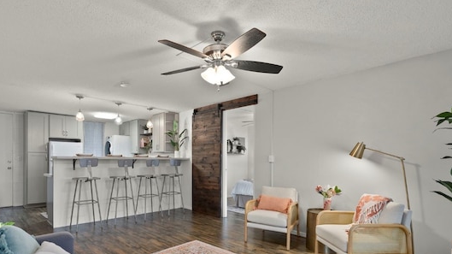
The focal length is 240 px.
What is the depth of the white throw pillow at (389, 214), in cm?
267.6
